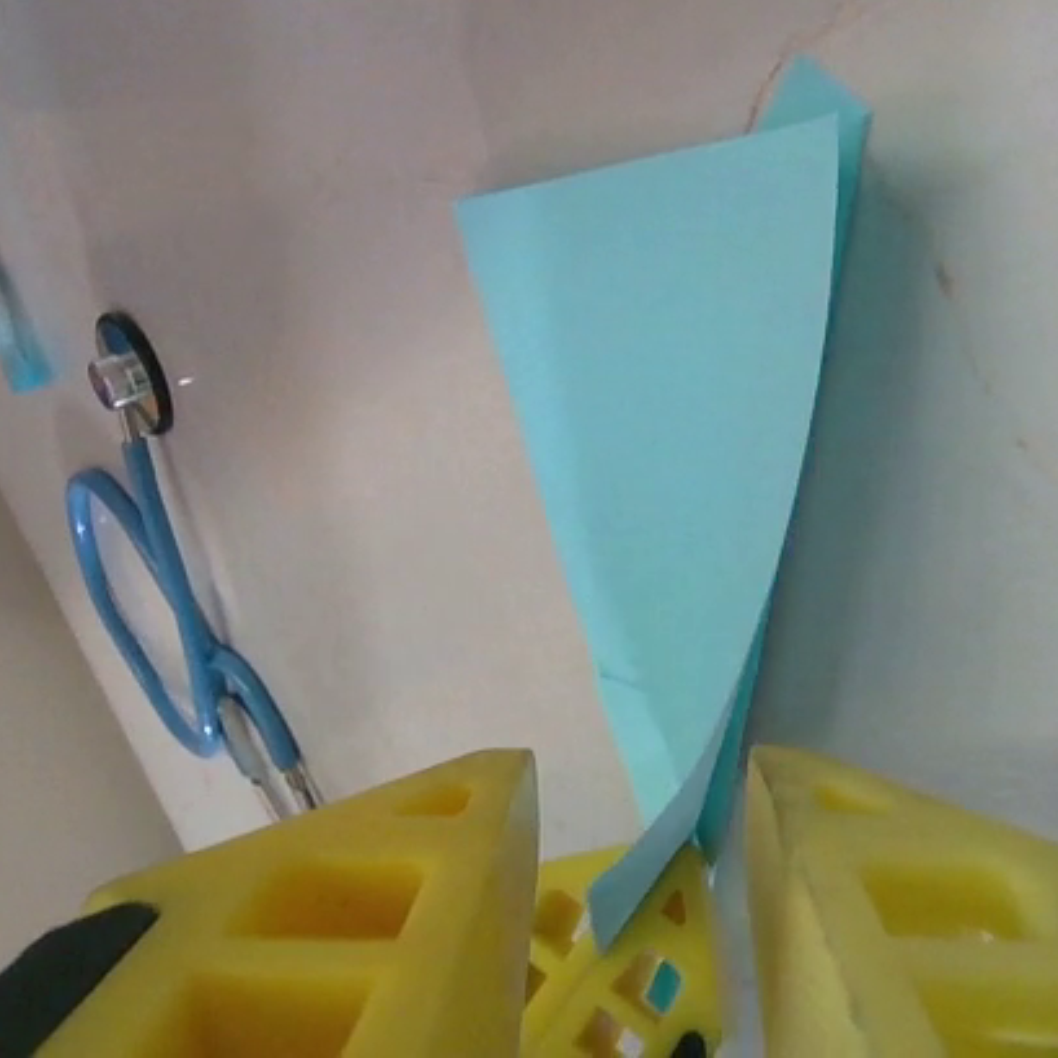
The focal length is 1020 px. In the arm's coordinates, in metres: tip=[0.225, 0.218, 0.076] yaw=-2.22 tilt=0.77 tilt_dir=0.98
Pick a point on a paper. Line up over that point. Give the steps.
Paper: at (653, 293)
Going straight down, the gripper lands at: (985, 520)
Offset right in the picture ≈ -0.059 m
Offset up in the picture ≈ 0.017 m
Picture right, in the arm's axes = (cos(yaw), sin(yaw)) = (cos(-2.22), sin(-2.22)) = (-0.605, -0.797)
Picture up, in the arm's axes = (-sin(yaw), cos(yaw)) = (0.797, -0.605)
Move = offset right × picture right + offset up × picture up = -0.059 × (-0.605, -0.797) + 0.017 × (0.797, -0.605) = (0.049, 0.037) m
Target = tip + move = (0.225, 0.218) + (0.049, 0.037) = (0.274, 0.255) m
Distance to move = √(0.049² + 0.037²) = 0.061 m
Lined up already (within 0.02 m)? 0.061 ≥ 0.02, so no
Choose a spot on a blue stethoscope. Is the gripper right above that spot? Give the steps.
Blue stethoscope: at (234, 715)
Going straight down, the gripper lands at: (985, 520)
Offset right in the picture ≈ -0.285 m
Offset up in the picture ≈ -0.226 m
Picture right, in the arm's axes = (cos(yaw), sin(yaw)) = (cos(-2.22), sin(-2.22)) = (-0.605, -0.797)
Picture up, in the arm's axes = (-sin(yaw), cos(yaw)) = (0.797, -0.605)
Move = offset right × picture right + offset up × picture up = -0.285 × (-0.605, -0.797) + (-0.226) × (0.797, -0.605) = (-0.008, 0.364) m
Target = tip + move = (0.225, 0.218) + (-0.008, 0.364) = (0.217, 0.582) m
Distance to move = √((-0.008)² + 0.364²) = 0.364 m
Lined up (within 0.02 m)? 0.364 ≥ 0.02, so no
